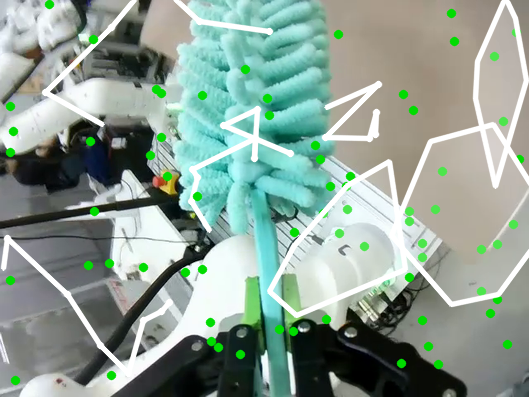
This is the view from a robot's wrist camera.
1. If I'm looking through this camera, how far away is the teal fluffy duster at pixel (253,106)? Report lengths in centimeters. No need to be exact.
Maybe 11 cm.
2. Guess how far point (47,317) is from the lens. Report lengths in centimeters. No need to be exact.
Point (47,317) sits about 206 cm away.
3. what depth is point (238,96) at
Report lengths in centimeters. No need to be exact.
Somewhere near 11 cm.
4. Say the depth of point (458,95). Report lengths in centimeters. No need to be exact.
About 36 cm from the camera.
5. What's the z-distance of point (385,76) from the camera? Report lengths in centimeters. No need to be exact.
It's about 43 cm away.
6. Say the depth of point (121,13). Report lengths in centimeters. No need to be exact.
About 208 cm.
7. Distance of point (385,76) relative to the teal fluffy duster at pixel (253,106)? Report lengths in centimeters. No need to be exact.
Close to 42 cm.
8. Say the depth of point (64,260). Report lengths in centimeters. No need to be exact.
Close to 297 cm.
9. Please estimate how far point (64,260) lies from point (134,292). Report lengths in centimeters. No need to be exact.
My estimate is 280 cm.
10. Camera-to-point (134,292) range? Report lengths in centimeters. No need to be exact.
About 98 cm from the camera.
